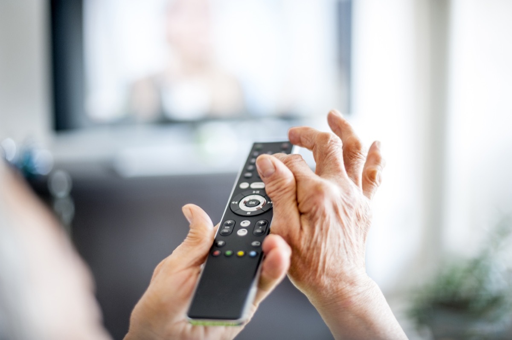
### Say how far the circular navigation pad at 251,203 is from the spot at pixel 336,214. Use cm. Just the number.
9

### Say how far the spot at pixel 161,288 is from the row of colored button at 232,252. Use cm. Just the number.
7

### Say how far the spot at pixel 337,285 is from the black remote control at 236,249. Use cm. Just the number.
9

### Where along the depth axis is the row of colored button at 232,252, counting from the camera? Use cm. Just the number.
53

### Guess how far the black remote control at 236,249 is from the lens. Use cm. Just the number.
53

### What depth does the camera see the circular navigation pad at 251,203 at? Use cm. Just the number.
58

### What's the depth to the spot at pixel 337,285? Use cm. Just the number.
53

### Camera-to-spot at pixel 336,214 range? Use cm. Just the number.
53

